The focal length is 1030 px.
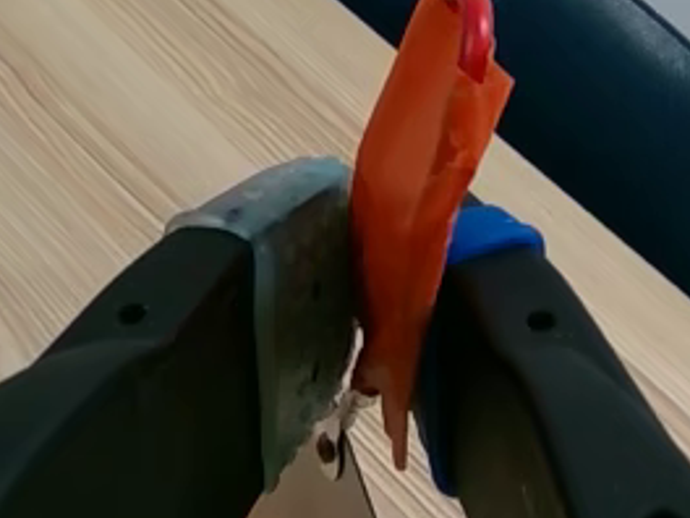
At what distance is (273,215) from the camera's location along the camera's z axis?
4.25 inches

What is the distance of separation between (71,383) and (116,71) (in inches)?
19.94

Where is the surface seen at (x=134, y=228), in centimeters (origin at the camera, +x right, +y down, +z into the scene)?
(-9.8, -1.5, 49.9)

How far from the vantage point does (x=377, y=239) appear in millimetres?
113

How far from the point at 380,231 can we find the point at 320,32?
1.781 feet

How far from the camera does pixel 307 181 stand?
0.384 ft

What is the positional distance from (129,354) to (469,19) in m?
0.042

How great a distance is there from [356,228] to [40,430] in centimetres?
5.3

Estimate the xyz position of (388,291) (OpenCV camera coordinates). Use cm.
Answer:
(0.5, 0.3, 11.3)

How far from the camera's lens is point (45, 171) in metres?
0.505

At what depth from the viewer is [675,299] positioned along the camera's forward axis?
573 mm

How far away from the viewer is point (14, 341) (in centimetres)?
44.4

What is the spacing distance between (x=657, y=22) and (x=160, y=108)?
0.310 metres

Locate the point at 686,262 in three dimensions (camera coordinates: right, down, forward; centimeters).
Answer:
(20.5, 0.3, 60.0)

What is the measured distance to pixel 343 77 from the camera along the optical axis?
61.7 cm

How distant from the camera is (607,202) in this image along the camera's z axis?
629 millimetres

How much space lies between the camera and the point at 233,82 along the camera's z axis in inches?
23.04
